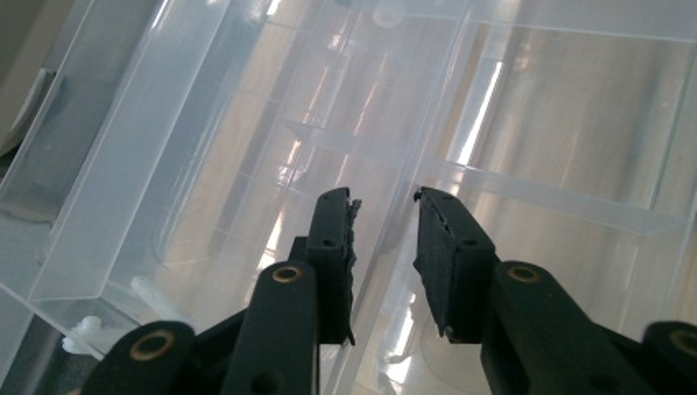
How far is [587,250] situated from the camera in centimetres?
22.3

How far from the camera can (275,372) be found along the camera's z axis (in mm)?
57

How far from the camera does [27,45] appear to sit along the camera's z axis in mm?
958

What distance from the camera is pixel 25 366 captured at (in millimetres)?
1097

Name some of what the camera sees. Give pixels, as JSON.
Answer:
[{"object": "clear lid", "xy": [387, 148]}]
